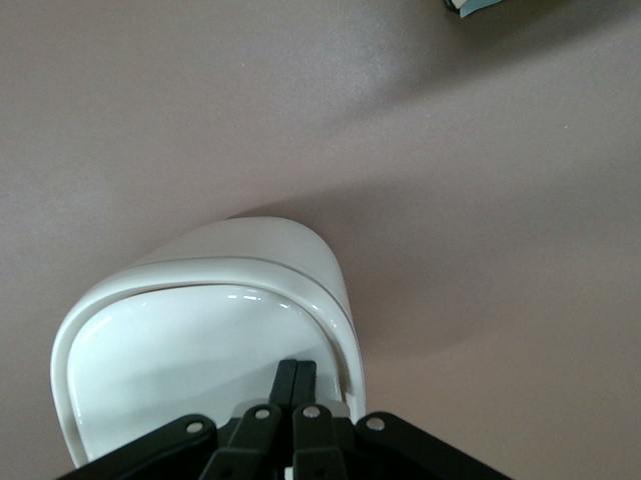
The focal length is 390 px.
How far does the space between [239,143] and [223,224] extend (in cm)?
5.5

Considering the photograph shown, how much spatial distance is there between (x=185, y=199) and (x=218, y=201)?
0.074ft

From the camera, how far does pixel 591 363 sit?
0.979ft

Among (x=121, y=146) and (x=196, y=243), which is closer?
(x=196, y=243)

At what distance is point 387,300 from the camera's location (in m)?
0.284

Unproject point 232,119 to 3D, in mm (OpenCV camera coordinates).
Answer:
(-60, -79, 249)

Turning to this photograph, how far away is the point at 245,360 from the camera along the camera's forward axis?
151 millimetres

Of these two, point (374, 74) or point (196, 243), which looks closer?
point (196, 243)

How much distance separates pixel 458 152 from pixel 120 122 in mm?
222

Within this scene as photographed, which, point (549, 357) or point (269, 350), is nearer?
point (269, 350)

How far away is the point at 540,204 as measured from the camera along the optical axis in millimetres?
264

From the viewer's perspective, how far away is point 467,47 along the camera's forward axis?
238mm

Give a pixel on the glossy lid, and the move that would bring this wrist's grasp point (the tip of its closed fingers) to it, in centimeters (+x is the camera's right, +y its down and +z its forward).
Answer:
(191, 345), offset (-4.2, -1.3, -0.6)

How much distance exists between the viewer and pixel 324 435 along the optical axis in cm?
9.7

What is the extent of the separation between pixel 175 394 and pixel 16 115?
22.1cm

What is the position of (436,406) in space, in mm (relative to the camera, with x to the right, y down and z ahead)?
(89, 134, 309)

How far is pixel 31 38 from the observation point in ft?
0.774

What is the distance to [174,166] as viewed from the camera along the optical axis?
257 mm
